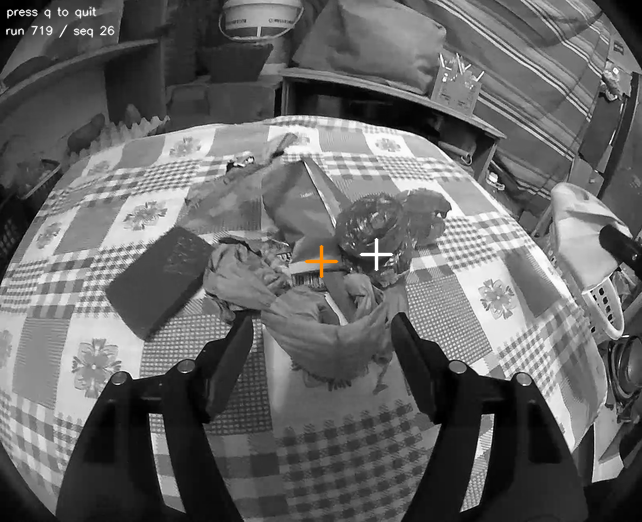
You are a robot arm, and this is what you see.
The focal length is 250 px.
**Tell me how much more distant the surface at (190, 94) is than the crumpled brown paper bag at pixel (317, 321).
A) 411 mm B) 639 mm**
A)

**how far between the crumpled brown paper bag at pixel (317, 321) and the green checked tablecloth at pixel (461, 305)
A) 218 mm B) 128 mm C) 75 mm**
B)

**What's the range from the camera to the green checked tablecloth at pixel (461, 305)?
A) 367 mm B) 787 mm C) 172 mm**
C)

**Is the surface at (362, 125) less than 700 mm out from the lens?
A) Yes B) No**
A)

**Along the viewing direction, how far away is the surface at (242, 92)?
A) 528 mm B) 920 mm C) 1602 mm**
A)

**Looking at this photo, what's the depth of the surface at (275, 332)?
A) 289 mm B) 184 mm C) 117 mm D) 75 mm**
C)

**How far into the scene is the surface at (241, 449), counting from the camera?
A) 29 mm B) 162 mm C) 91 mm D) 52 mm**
C)

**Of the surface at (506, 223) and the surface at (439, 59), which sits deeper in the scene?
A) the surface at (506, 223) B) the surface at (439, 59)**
B)

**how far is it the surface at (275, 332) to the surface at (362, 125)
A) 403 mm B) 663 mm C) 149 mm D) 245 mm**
A)

